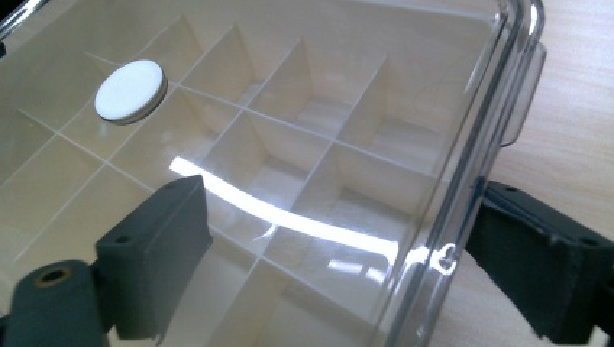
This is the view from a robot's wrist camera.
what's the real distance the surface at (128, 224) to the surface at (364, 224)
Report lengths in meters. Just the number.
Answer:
0.132
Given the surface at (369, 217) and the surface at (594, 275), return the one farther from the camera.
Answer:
surface at (369, 217)
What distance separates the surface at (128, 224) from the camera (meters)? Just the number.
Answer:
0.068
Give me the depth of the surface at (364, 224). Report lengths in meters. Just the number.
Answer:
0.178
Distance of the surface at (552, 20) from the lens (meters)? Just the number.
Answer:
0.228
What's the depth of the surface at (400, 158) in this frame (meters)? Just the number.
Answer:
0.193
